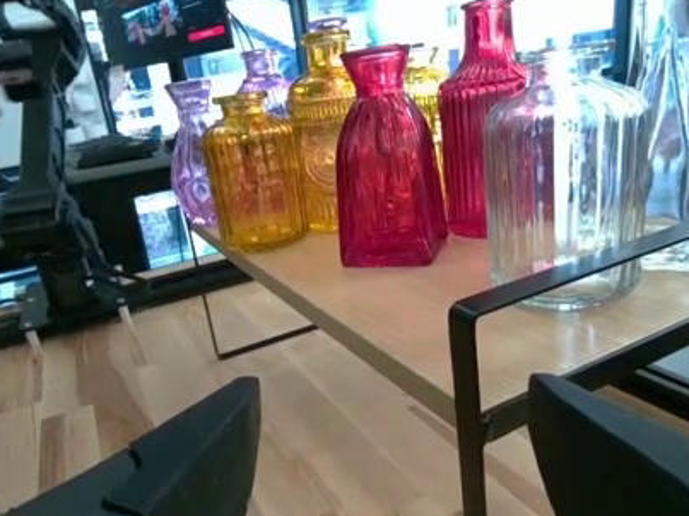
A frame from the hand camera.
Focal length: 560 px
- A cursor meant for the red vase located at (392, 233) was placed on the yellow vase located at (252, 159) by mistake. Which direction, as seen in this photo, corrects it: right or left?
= right
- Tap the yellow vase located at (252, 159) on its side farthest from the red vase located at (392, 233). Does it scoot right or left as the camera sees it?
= right
